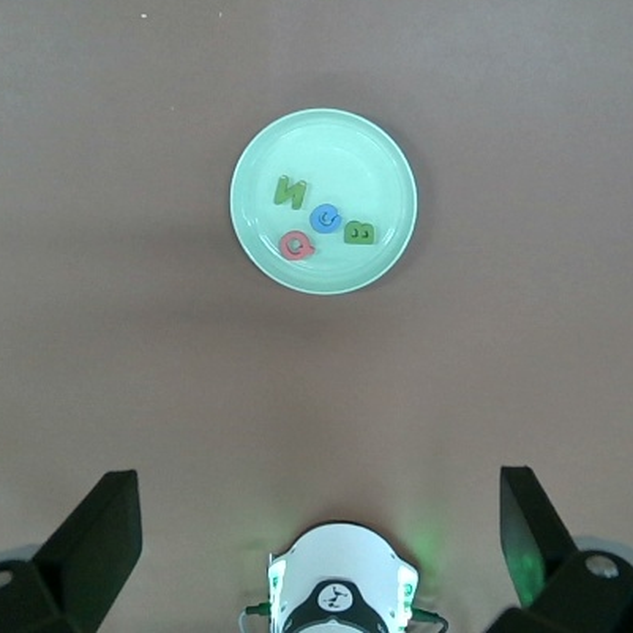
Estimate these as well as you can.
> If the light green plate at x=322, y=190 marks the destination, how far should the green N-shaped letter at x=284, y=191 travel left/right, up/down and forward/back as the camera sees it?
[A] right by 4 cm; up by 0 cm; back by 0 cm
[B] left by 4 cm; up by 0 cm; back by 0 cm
A
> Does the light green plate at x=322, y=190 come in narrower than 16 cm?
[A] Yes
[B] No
B
